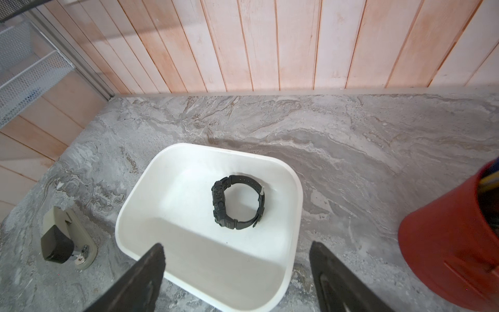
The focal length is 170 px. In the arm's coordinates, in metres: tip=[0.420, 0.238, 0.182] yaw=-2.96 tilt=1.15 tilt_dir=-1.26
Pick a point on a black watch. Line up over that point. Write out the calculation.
Black watch: pixel (224, 220)
Where the gripper would land: (274, 279)
Gap right in the picture ≈ -0.058 m
Gap up in the picture ≈ 0.062 m
Picture right, in the arm's axes = (cos(yaw), sin(yaw)) = (cos(-2.96), sin(-2.96)) = (-0.984, -0.181)
Picture up, in the arm's axes = (-sin(yaw), cos(yaw)) = (0.181, -0.984)
Move = gap right · picture right + gap up · picture up = -0.058 · (-0.984, -0.181) + 0.062 · (0.181, -0.984) = (0.068, -0.051) m
Goal = tip + move = (0.420, 0.238) + (0.068, -0.051) = (0.488, 0.187) m
Length of the move = √(0.068² + (-0.051)²) = 0.085 m
Lined up before moving (within 0.02 m)? 0.085 ≥ 0.02, so no
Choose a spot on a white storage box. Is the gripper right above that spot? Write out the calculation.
White storage box: pixel (232, 267)
Where the gripper would land: (274, 279)
Gap right in the picture ≈ -0.054 m
Gap up in the picture ≈ 0.014 m
Picture right, in the arm's axes = (cos(yaw), sin(yaw)) = (cos(-2.96), sin(-2.96)) = (-0.984, -0.181)
Picture up, in the arm's axes = (-sin(yaw), cos(yaw)) = (0.181, -0.984)
Move = gap right · picture right + gap up · picture up = -0.054 · (-0.984, -0.181) + 0.014 · (0.181, -0.984) = (0.056, -0.004) m
Goal = tip + move = (0.420, 0.238) + (0.056, -0.004) = (0.476, 0.234) m
Length of the move = √(0.056² + (-0.004)²) = 0.056 m
Lined up (within 0.02 m)? 0.056 ≥ 0.02, so no
